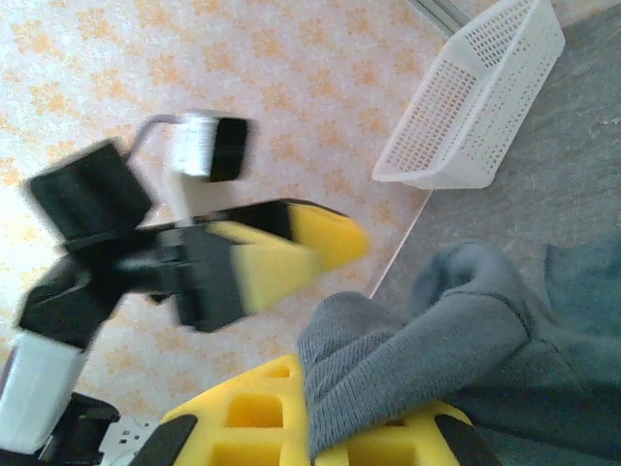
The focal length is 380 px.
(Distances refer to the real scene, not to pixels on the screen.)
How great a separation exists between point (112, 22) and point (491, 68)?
0.701m

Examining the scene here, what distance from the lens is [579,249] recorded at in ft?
1.329

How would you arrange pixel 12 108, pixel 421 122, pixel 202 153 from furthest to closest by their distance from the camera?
pixel 421 122 → pixel 12 108 → pixel 202 153

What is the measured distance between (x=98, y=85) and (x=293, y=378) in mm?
711

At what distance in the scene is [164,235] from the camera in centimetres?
23.3

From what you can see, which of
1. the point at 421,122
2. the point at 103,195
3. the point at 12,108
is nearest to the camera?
the point at 103,195

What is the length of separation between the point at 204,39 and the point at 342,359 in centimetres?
71.7

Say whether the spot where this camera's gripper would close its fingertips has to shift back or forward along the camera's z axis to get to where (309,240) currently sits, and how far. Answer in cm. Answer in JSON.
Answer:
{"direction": "forward", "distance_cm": 16.4}

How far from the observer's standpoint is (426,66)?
0.780 meters

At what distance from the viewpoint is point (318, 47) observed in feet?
2.352

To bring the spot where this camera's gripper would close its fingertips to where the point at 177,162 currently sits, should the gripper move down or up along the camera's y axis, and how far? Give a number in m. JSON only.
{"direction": "up", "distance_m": 0.078}

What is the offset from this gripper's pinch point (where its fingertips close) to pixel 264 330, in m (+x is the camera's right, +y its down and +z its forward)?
(-0.102, 0.169, 0.674)

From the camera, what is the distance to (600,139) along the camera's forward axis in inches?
17.88

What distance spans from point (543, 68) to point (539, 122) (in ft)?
0.309

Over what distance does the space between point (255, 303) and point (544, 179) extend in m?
0.462

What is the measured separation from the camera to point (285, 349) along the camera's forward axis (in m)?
0.785

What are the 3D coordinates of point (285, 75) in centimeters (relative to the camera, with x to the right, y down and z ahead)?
(-5.4, -28.9, 70.8)

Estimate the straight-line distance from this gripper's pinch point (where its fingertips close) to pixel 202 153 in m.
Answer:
0.170

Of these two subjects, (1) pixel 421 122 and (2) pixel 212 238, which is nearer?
(2) pixel 212 238

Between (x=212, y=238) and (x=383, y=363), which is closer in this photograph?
(x=383, y=363)

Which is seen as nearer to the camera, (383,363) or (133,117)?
(383,363)

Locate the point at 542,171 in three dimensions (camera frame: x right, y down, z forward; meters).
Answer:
(0.308, -0.079, 0.508)

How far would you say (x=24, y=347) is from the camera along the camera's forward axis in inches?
12.73

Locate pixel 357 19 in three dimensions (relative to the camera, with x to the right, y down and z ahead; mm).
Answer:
(83, -406, 729)

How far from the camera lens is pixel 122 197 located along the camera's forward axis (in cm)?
27.2

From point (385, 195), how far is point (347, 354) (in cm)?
74.1

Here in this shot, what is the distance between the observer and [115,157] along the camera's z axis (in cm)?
26.5
